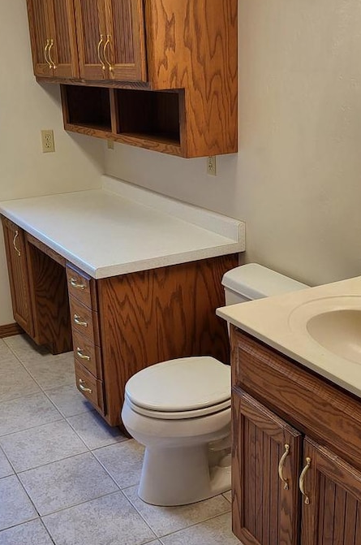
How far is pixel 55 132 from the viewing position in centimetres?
351

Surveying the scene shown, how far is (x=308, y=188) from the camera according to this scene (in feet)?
7.22

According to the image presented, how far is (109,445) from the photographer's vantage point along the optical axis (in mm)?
2588

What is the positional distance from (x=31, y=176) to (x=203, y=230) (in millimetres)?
1200

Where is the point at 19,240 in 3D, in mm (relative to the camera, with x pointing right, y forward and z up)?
(-800, 3221, 157)

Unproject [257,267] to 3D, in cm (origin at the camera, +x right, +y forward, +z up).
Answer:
(29, 247, 2)

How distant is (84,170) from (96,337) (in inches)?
57.0

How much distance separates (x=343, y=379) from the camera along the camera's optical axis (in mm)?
1354

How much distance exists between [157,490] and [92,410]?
0.69 meters

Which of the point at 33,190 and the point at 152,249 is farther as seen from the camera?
the point at 33,190

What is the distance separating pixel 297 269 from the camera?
2.34m

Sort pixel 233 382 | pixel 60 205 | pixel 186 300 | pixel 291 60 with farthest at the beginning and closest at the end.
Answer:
pixel 60 205, pixel 186 300, pixel 291 60, pixel 233 382

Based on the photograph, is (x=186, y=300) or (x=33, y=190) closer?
(x=186, y=300)

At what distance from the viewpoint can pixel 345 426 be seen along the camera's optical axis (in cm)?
139

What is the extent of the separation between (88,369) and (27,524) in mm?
660

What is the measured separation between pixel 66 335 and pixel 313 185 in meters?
1.70

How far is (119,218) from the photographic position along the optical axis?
3.06m

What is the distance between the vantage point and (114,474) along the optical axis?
7.90 ft

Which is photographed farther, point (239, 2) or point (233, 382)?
point (239, 2)

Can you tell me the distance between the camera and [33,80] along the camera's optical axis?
11.1 feet

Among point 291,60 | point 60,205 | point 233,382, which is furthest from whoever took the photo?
point 60,205

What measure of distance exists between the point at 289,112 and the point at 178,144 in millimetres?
478

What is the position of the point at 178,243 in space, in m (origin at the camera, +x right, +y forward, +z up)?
(-0.01, 2.61, 0.12)
